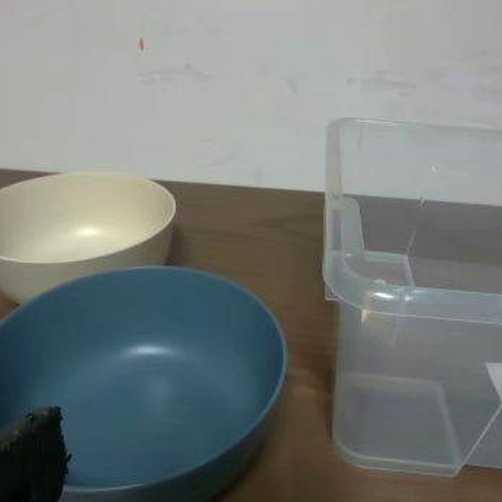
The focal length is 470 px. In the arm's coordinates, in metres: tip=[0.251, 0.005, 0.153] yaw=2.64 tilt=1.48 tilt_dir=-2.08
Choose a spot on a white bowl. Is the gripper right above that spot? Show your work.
White bowl: pixel (63, 227)
Going straight down, the gripper lands: below the picture
Error right in the picture ~ -0.201 m
Error up in the picture ~ 0.343 m
Picture right, in the arm's axes = (cos(yaw), sin(yaw)) = (cos(2.64), sin(2.64)) = (-0.877, 0.481)
Picture up, in the arm's axes = (-sin(yaw), cos(yaw)) = (-0.481, -0.877)
Move = error right * picture right + error up * picture up = -0.201 * (-0.877, 0.481) + 0.343 * (-0.481, -0.877) = (0.011, -0.397) m
Goal = tip + move = (0.251, 0.005) + (0.011, -0.397) = (0.262, -0.392) m
Distance to move = sqrt(0.011**2 + (-0.397)**2) = 0.397 m
Lined up (within 0.02 m)? 0.397 >= 0.02, so no
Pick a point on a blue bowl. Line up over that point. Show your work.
Blue bowl: pixel (147, 347)
Going straight down, the gripper lands: below the picture
Error right in the picture ~ -0.083 m
Error up in the picture ~ 0.192 m
Picture right, in the arm's axes = (cos(yaw), sin(yaw)) = (cos(2.64), sin(2.64)) = (-0.877, 0.481)
Picture up, in the arm's axes = (-sin(yaw), cos(yaw)) = (-0.481, -0.877)
Move = error right * picture right + error up * picture up = -0.083 * (-0.877, 0.481) + 0.192 * (-0.481, -0.877) = (-0.020, -0.208) m
Goal = tip + move = (0.251, 0.005) + (-0.020, -0.208) = (0.231, -0.203) m
Distance to move = sqrt((-0.020)**2 + (-0.208)**2) = 0.209 m
Lined up to begin with (within 0.02 m)? 0.209 >= 0.02, so no
